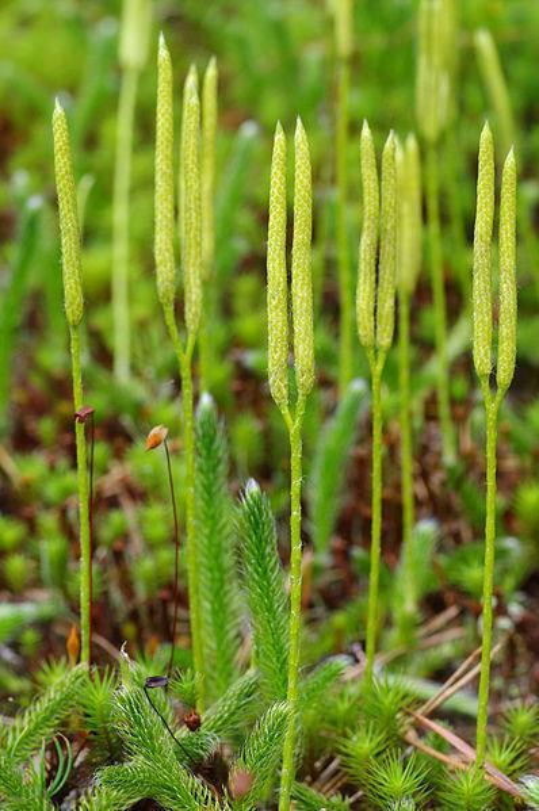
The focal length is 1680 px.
Question: How far is the pale yellow-green cone at (278, 275) from me, looking through this camera (cm)?
Answer: ~23.9 cm

Question: Tell me the distance from the viewpoint to the clubmoss plant at (299, 373). Give it in cm.
Answer: ~24.5 cm

Question: Give me the depth of point (236, 600). Give it in cm.
Answer: ~29.6 cm

Question: depth of the feathery green shoot at (216, 549)
Give it in cm.
Answer: ~29.4 cm

Question: For this image, determine the depth of point (522, 519). Give it in cm.
Answer: ~35.6 cm

Question: how far the feathery green shoot at (216, 549) from the clubmoss plant at (299, 373)
Give it in cm.
Answer: ~5.9 cm

